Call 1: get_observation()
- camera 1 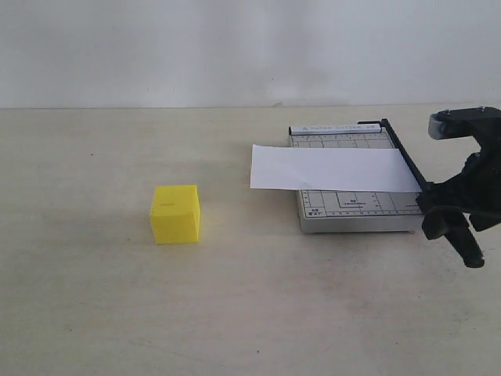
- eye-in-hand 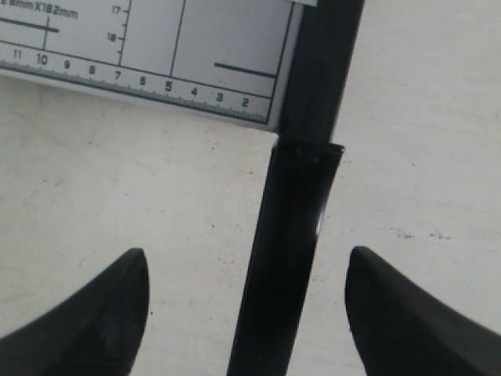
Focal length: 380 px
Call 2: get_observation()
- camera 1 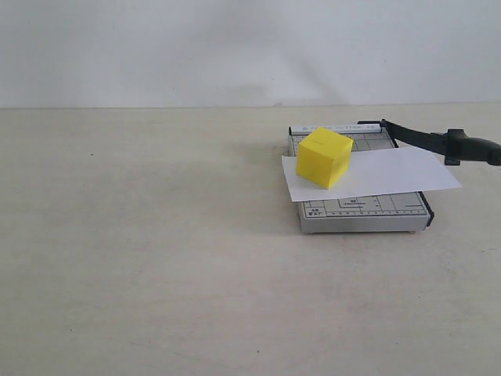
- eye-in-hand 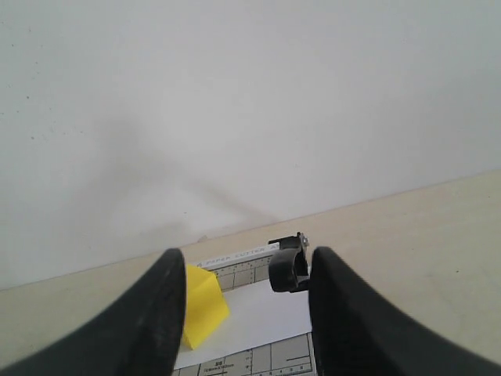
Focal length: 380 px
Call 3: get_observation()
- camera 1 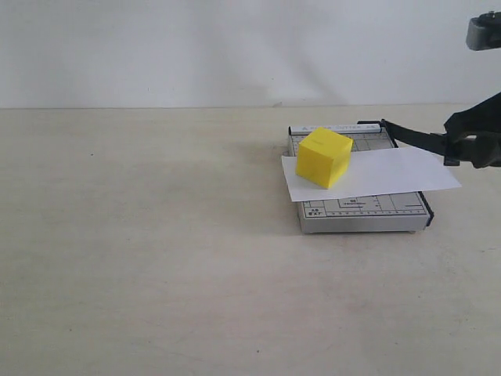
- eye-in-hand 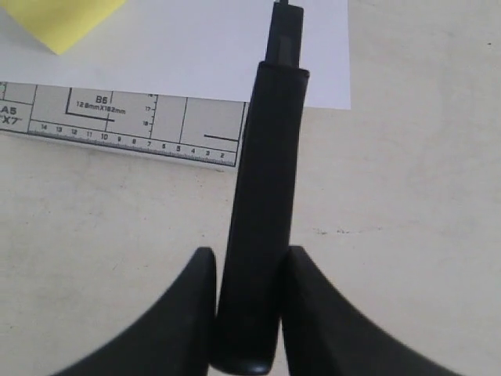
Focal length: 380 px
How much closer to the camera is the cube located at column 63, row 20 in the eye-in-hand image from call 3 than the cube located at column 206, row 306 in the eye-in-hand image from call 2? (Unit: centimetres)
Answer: 20.9 centimeters
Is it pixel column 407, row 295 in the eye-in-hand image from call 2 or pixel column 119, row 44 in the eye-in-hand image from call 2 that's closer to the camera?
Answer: pixel column 407, row 295 in the eye-in-hand image from call 2
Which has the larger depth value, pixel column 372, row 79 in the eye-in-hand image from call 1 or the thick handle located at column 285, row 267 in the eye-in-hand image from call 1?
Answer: pixel column 372, row 79 in the eye-in-hand image from call 1
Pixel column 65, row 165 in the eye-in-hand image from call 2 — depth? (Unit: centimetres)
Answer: 67.6 centimeters
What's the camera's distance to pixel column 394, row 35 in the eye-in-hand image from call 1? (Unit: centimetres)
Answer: 17.6 centimeters
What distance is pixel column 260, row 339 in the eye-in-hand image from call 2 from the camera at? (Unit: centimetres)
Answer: 42.2 centimeters
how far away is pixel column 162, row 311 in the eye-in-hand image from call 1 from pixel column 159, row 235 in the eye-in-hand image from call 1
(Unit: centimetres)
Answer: 3.9 centimeters
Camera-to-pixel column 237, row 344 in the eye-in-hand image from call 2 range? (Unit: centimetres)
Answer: 42.5 centimeters
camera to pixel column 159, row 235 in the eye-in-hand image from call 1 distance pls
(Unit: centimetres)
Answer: 19.3 centimeters
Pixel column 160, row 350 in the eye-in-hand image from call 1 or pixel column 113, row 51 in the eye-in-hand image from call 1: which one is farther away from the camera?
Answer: pixel column 160, row 350 in the eye-in-hand image from call 1
